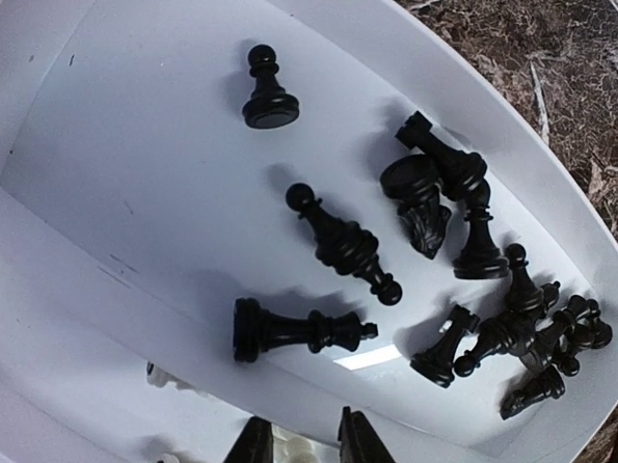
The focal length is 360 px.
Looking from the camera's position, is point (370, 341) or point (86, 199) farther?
point (370, 341)

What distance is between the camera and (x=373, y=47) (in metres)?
0.090

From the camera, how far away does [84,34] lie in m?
0.086

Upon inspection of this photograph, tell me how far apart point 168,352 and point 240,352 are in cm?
2.1

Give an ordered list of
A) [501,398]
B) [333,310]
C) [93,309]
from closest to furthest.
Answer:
[93,309], [333,310], [501,398]

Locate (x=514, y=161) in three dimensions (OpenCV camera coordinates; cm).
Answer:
(6.4, -2.2, 9.7)

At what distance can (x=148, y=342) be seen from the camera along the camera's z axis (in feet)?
0.303

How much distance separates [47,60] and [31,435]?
143 millimetres

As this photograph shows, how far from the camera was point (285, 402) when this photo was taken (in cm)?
10.1

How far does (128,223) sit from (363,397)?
10.2cm

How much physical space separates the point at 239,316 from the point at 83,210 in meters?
0.060

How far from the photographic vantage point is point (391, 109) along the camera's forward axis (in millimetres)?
103

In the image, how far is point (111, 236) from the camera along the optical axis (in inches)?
3.92

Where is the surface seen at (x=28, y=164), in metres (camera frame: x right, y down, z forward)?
(-0.092, -0.023, 0.091)

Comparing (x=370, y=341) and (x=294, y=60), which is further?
(x=370, y=341)

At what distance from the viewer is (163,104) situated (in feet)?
0.311

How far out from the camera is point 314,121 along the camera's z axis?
0.333ft

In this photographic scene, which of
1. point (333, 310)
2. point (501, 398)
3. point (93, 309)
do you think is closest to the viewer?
point (93, 309)

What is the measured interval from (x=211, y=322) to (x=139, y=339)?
0.025 meters

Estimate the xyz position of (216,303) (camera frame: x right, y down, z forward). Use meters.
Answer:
(-0.029, 0.023, 0.108)

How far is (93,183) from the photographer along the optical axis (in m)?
0.096

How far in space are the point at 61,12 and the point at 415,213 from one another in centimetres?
12.3

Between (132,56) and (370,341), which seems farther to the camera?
(370,341)
